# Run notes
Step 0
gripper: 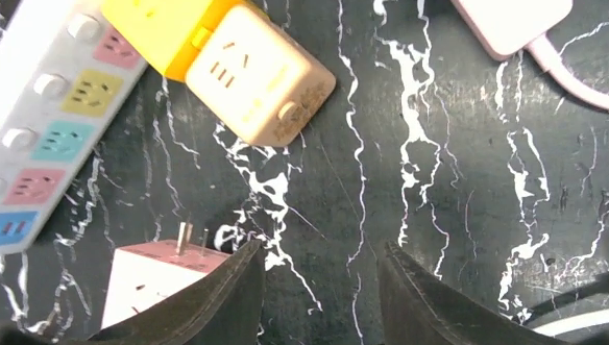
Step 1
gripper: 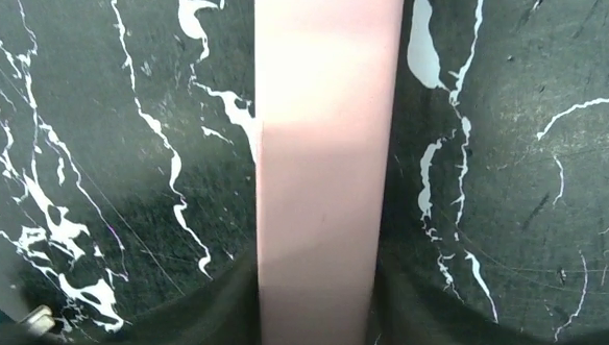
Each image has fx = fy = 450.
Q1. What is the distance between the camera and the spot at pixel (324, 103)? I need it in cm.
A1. 9.5 cm

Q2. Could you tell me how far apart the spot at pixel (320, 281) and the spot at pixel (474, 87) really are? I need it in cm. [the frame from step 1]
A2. 6.9 cm

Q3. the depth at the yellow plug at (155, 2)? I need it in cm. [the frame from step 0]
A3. 25.3 cm

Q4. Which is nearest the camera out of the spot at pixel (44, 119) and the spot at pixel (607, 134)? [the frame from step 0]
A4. The spot at pixel (607, 134)

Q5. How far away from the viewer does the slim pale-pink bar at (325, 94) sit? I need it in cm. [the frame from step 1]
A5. 9.4 cm

